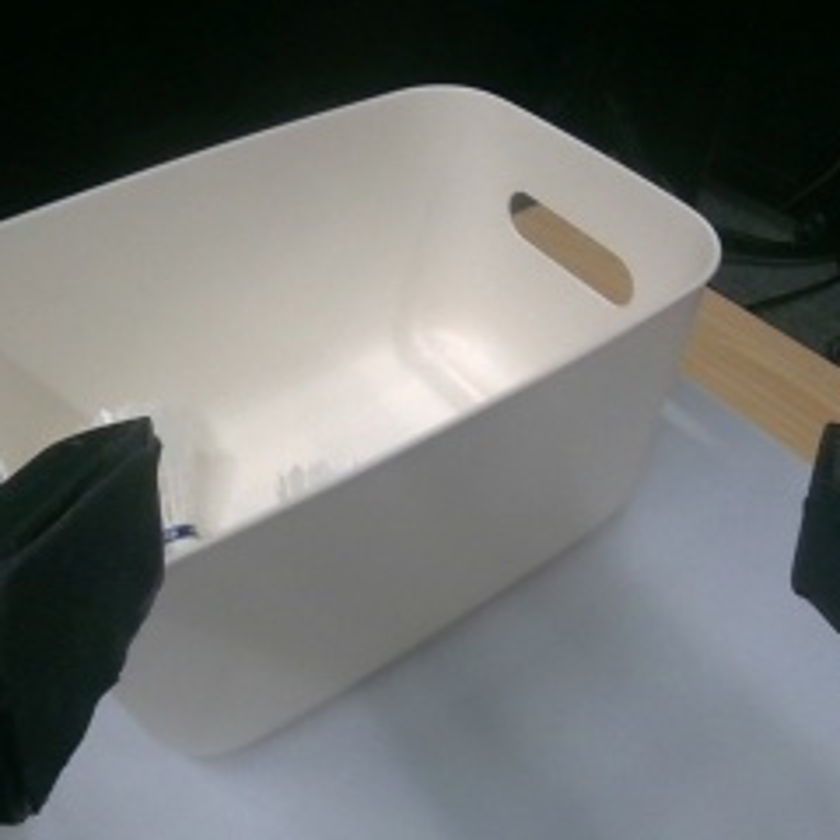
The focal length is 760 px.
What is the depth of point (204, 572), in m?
0.19
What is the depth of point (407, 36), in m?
1.30
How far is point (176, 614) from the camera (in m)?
0.20
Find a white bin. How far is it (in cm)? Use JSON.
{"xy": [295, 292], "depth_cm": 38.5}
